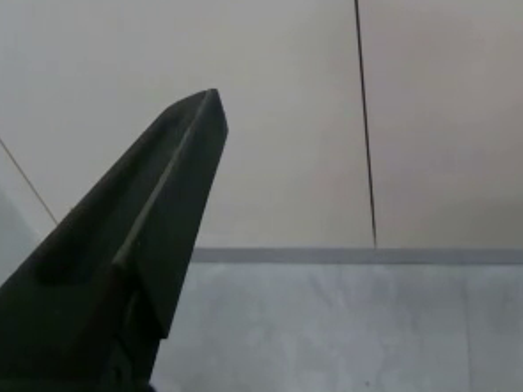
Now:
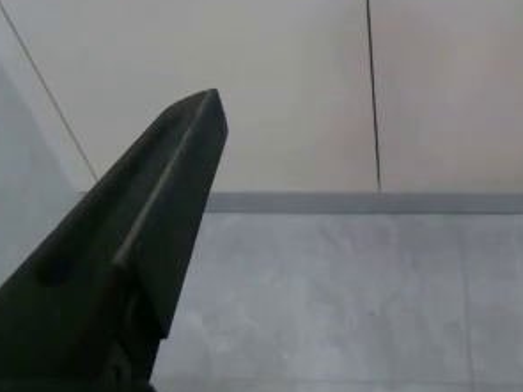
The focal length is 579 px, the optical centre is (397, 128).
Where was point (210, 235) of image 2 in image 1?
[193, 287]
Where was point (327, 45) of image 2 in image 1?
[314, 100]
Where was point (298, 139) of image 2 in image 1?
[284, 196]
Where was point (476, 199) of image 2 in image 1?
[481, 250]
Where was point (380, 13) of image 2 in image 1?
[374, 67]
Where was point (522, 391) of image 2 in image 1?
out of view
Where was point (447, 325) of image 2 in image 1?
out of view
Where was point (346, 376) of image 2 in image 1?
out of view
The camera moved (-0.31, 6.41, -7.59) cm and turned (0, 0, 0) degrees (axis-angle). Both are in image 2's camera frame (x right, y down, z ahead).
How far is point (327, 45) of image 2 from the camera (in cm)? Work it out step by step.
In image 1: (314, 100)
Lens distortion: small
Without the rotation = (314, 100) rotated by (0, 0, 0) degrees = (314, 100)
Shift in y = 100 - 45 = 55 px
Pixels from centre = 100 - 128 = -28 px
Depth = (focal length · move down - pixels from centre · move ahead) / shift = (579 · 6.41 - (-28) · (-7.59)) / 55 = (3711.39 - 212.52) / 55 = 3498.87 / 55 = 63.6 cm
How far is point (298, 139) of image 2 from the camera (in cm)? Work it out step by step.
In image 1: (284, 196)
Lens distortion: small
Without the rotation = (284, 196) rotated by (0, 0, 0) degrees = (284, 196)
Shift in y = 196 - 139 = 57 px
Pixels from centre = 196 - 128 = 68 px
Depth = (focal length · move down - pixels from centre · move ahead) / shift = (579 · 6.41 - 68 · (-7.59)) / 57 = (3711.39 - (-516.12)) / 57 = 4227.51 / 57 = 74.2 cm
